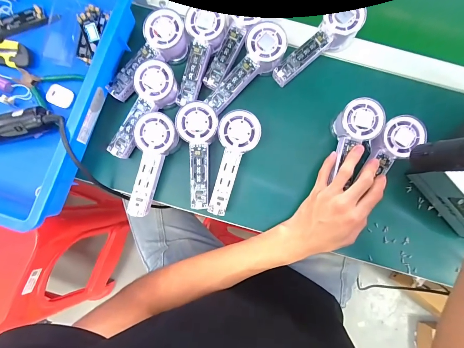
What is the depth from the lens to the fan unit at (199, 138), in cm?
39.6
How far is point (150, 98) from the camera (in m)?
0.38
